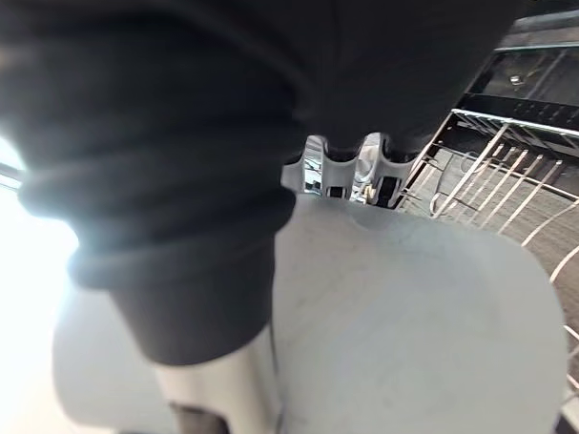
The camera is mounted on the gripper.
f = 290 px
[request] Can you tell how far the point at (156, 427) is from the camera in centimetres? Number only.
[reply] 7.8
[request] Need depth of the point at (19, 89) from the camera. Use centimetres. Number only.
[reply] 4.4
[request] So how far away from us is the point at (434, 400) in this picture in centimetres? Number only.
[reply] 8.0
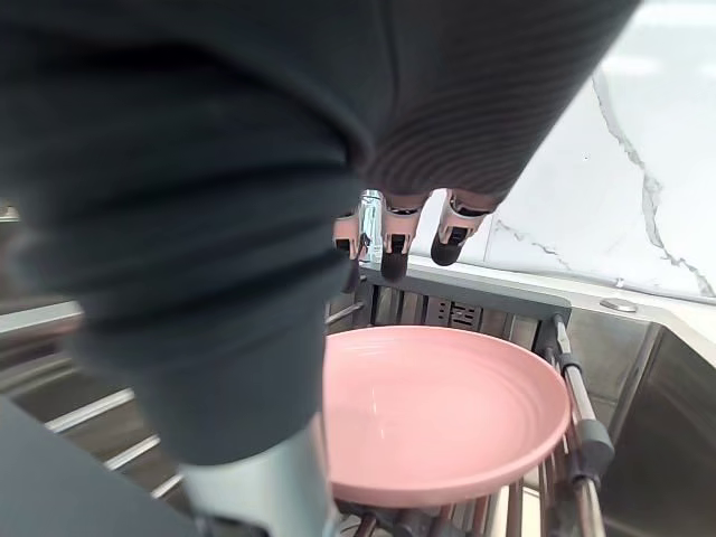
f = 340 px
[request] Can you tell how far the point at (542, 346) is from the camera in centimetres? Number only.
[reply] 32.9
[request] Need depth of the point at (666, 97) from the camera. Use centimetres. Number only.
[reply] 37.2
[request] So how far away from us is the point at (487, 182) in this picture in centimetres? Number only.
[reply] 8.7
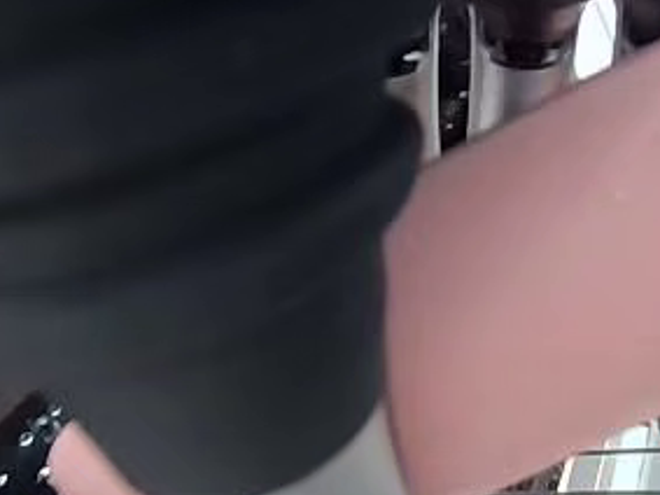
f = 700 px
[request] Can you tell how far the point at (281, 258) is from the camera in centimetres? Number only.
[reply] 6.3
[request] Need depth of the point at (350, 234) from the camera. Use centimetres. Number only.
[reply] 6.6
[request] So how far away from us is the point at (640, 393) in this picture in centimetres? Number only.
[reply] 8.6
